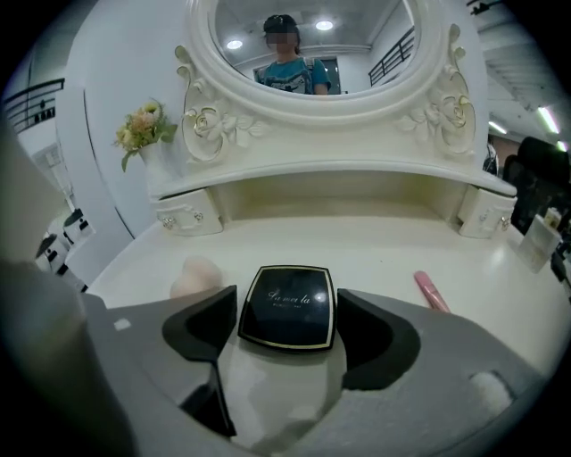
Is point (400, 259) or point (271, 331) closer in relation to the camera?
point (271, 331)

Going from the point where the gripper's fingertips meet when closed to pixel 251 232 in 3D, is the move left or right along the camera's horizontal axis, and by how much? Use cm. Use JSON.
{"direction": "left", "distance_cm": 4.5}

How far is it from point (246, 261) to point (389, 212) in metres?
0.233

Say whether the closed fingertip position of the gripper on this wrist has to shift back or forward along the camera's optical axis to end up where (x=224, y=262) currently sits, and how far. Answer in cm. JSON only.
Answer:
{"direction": "forward", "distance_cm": 5.1}

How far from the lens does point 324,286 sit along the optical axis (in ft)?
0.314

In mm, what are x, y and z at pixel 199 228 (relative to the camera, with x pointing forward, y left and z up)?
(204, 143, -7)

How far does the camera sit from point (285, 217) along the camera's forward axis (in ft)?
0.741

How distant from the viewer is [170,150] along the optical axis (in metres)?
0.304

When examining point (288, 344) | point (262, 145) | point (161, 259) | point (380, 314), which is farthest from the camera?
point (262, 145)

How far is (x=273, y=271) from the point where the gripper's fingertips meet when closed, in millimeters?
14

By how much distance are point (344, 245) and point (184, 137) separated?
404 millimetres

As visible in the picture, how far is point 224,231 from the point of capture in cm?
21.6

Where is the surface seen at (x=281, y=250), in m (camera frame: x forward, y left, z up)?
(0.164, 0.004, -0.032)

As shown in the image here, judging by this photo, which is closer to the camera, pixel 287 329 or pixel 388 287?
pixel 287 329

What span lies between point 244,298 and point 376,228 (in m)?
0.187

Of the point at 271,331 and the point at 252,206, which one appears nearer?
the point at 271,331

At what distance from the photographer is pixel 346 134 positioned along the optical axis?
19.7 cm

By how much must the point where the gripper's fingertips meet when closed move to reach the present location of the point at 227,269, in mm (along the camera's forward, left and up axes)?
(42, 60, 0)

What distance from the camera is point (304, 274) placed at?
0.350ft

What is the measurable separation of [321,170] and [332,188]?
12.7cm

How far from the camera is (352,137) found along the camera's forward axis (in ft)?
0.648

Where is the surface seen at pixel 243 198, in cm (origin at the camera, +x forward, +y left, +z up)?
(26.4, 8.5, 5.3)

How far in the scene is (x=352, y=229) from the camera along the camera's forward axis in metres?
0.175

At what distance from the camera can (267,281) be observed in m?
0.106

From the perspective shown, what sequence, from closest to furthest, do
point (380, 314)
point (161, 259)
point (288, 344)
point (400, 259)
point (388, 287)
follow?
1. point (380, 314)
2. point (288, 344)
3. point (388, 287)
4. point (400, 259)
5. point (161, 259)

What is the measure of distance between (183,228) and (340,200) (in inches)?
11.61

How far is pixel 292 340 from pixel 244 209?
24.4cm
